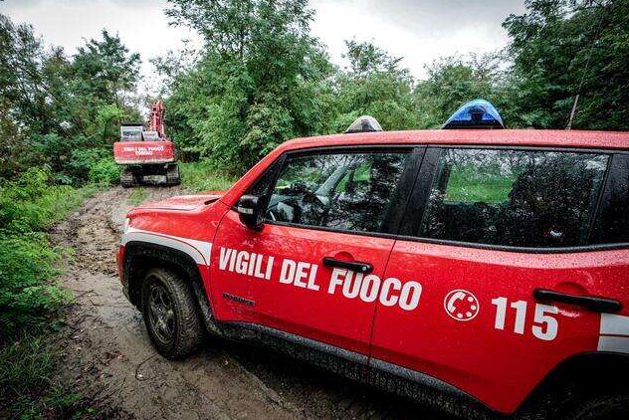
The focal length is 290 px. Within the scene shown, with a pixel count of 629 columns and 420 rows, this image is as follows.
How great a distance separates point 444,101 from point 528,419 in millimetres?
19761

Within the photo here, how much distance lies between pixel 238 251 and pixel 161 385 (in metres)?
1.26

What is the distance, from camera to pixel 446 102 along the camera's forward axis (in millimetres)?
17915

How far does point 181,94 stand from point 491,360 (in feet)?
69.3

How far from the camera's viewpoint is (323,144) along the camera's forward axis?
191 cm

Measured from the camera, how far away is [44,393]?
203 centimetres

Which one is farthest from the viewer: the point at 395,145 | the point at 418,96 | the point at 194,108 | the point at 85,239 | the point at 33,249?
the point at 418,96

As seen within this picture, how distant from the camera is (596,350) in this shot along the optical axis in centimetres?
115

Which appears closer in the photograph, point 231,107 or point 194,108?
point 231,107

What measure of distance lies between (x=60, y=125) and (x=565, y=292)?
956 inches

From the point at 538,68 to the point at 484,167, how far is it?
19624 millimetres

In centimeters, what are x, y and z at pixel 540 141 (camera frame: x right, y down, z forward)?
(106, -32, 139)

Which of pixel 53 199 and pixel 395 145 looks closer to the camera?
pixel 395 145

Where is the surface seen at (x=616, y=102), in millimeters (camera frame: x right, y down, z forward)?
(7880, -2820, 7776)

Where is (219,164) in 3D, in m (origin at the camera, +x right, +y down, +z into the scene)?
(-3.99, -1.90, 12.01)

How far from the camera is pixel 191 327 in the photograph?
2.32 metres

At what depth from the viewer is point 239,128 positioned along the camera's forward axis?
10.5 meters

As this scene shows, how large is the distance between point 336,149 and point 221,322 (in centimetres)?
153

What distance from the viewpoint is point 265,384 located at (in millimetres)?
2209

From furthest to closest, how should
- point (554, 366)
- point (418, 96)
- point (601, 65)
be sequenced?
point (418, 96), point (601, 65), point (554, 366)

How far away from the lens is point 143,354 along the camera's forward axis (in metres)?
2.51

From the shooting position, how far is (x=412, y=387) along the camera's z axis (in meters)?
1.53

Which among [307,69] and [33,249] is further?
[307,69]
